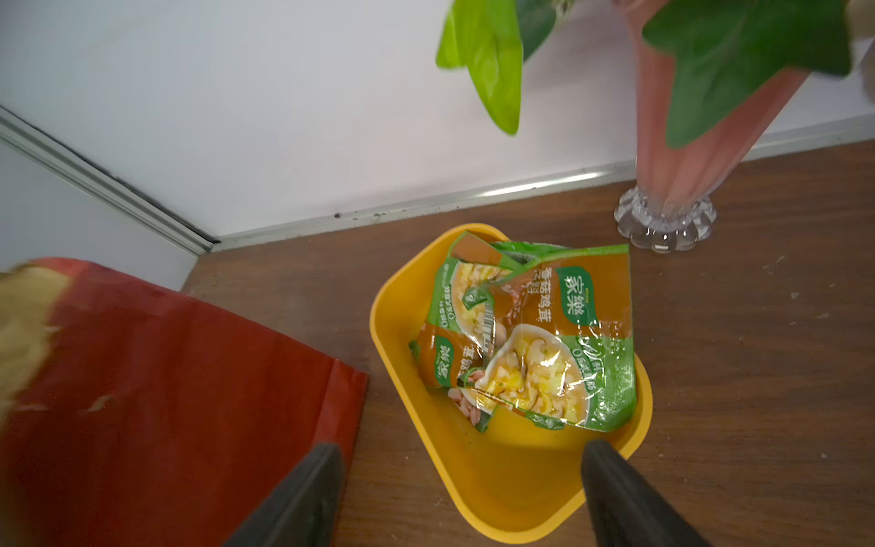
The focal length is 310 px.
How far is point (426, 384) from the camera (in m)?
0.305
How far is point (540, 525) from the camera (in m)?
0.190
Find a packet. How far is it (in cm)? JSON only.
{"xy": [557, 373], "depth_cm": 23.5}
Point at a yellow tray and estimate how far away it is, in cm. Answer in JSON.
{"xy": [508, 470], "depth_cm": 26.6}
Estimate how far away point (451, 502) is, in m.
0.271
